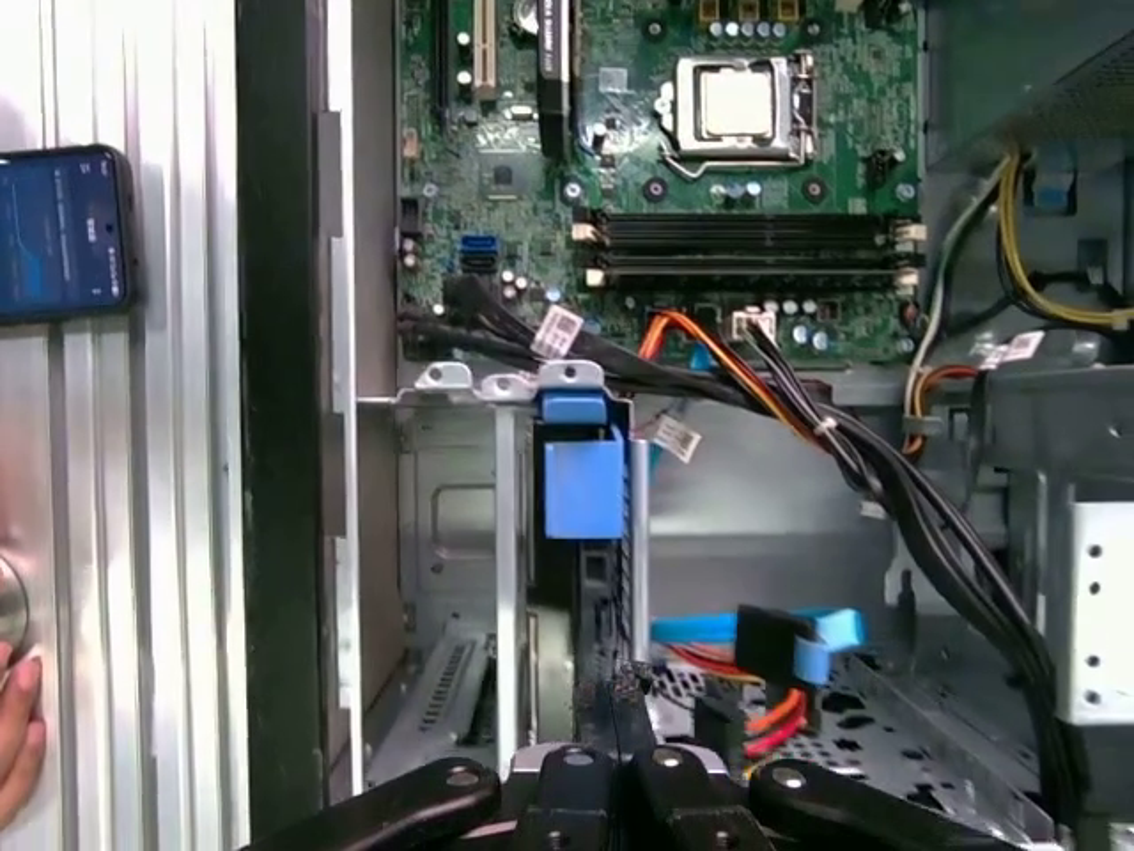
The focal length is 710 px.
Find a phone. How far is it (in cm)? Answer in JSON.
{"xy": [62, 229], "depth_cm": 32.9}
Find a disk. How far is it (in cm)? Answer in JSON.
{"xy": [582, 477], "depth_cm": 19.1}
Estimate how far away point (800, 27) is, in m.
0.327
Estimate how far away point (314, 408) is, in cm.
17.3
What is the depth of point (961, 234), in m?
0.328
